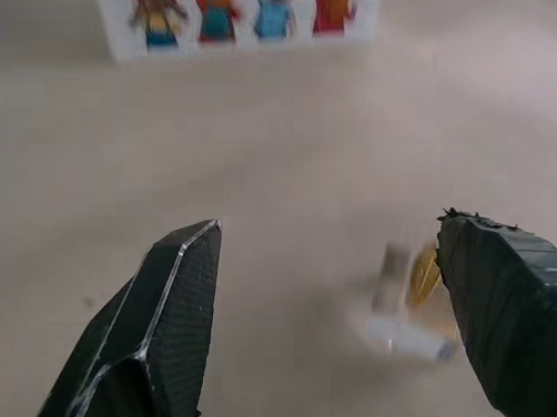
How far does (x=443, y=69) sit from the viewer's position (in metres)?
0.254

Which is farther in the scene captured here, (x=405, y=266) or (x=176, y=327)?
(x=405, y=266)

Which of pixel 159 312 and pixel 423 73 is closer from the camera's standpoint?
pixel 159 312

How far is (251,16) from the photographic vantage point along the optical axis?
0.794 feet

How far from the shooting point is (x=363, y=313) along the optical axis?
0.145 metres

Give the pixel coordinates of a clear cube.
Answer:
(405,315)

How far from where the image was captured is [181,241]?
8.2cm

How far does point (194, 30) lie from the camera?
0.788 ft

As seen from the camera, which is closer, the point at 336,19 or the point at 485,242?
the point at 485,242

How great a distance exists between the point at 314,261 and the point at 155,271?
0.297ft

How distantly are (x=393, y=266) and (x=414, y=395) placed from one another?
0.044 meters

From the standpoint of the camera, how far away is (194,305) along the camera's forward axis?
0.081 metres

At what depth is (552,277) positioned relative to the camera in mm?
67

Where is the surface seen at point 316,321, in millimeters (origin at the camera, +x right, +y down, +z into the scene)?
(12, 37, 143)

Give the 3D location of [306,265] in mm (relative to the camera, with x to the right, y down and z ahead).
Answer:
(10, 20, 156)

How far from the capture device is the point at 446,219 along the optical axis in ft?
0.334

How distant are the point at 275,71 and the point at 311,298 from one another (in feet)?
0.480

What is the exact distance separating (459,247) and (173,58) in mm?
209
